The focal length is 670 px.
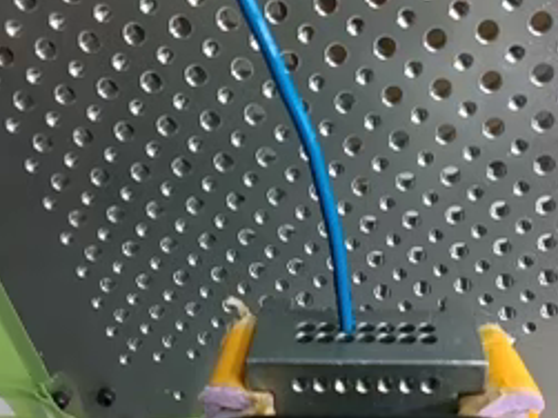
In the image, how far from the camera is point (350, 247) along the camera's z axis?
0.32 metres

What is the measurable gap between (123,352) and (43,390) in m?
0.06

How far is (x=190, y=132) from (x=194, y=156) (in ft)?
0.04

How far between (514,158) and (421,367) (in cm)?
19.2

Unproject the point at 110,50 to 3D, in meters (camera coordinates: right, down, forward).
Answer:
(-0.069, -0.065, 0.293)

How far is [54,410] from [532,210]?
0.984ft

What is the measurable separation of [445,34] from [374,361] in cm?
18.5

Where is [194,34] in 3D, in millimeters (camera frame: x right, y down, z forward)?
(-34, -70, 282)

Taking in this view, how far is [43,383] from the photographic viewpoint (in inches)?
16.02

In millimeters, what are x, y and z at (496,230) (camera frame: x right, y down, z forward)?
(100, 9, 300)

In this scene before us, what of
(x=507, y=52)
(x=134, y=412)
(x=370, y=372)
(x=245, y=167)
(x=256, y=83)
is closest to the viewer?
(x=370, y=372)

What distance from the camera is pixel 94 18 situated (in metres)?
0.29

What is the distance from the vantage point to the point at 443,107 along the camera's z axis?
10.90 inches

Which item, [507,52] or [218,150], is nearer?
[507,52]

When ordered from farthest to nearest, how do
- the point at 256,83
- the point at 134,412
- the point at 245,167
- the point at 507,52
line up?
the point at 134,412 → the point at 245,167 → the point at 256,83 → the point at 507,52

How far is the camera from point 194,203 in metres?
0.33

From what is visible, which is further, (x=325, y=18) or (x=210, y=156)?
(x=210, y=156)

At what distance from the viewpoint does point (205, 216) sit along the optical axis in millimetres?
326

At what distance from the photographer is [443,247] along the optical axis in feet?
1.02

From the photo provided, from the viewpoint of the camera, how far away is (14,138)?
32.4cm

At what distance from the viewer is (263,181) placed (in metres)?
0.31

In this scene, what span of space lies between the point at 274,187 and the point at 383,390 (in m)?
0.20

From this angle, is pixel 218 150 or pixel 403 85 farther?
pixel 218 150
